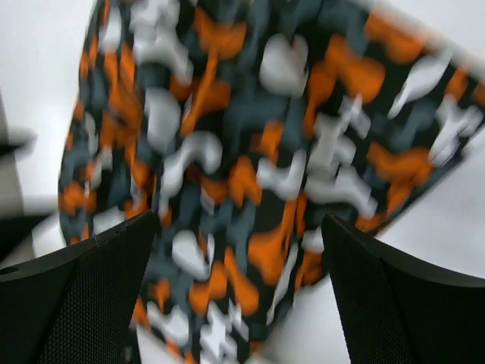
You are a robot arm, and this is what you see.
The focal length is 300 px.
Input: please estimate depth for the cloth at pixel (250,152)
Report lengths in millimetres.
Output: Estimated at 232 mm.
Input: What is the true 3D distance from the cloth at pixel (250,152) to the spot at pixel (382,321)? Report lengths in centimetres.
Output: ~16.8 cm
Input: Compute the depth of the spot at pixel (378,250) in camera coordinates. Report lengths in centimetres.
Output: Depth: 9.4 cm.
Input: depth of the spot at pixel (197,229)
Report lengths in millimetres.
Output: Looks like 277 mm.
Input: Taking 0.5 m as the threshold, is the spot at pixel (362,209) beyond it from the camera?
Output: no
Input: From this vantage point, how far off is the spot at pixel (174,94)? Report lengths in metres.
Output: Maybe 0.247 m.
